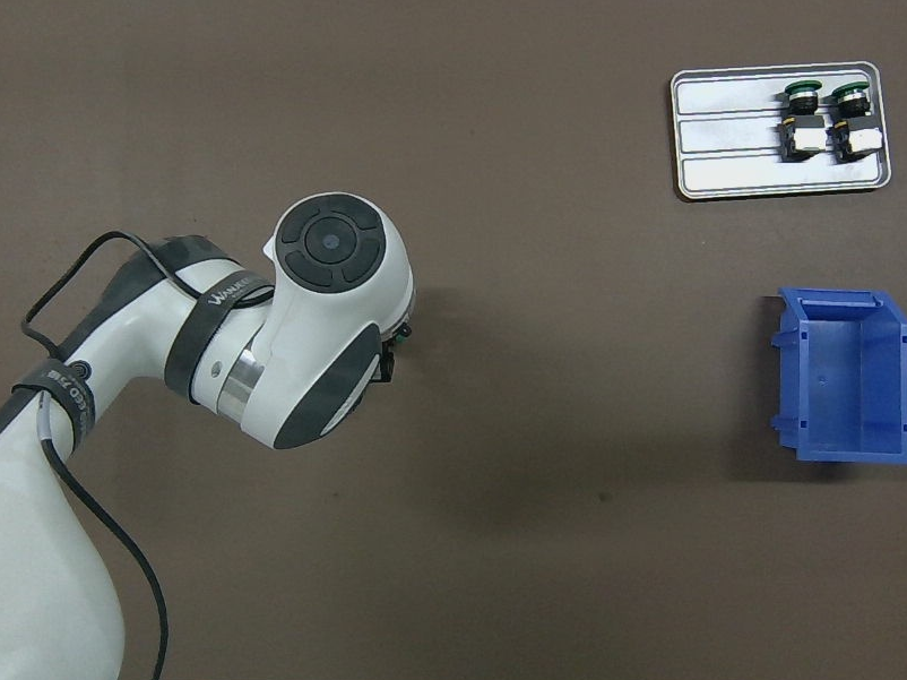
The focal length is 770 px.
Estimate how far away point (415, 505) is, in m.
0.839
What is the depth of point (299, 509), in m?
0.838
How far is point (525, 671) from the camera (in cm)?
81.7
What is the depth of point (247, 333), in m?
0.502
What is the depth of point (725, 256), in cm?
85.6
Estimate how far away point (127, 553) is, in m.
0.833
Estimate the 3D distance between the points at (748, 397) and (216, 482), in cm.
58.6
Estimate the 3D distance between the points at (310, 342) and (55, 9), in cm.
65.0
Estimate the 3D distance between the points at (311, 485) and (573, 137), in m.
0.484
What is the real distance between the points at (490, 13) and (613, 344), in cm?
40.2
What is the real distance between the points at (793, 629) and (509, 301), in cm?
46.2
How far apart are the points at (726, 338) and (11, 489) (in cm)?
69.2
